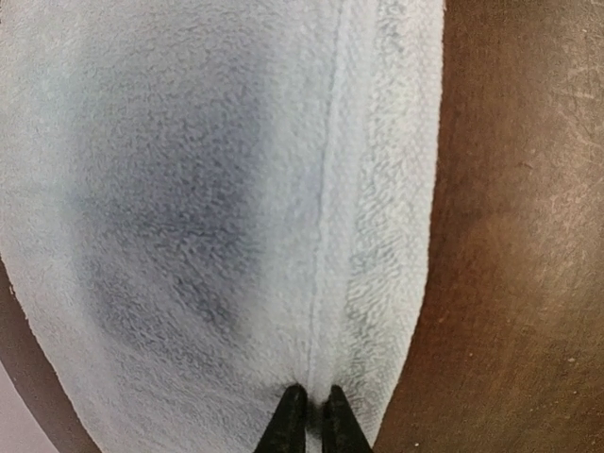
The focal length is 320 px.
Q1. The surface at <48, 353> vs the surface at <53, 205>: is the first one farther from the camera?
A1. yes

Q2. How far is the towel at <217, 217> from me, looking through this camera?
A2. about 3.1 inches

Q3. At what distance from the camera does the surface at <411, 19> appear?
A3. about 2.1 inches

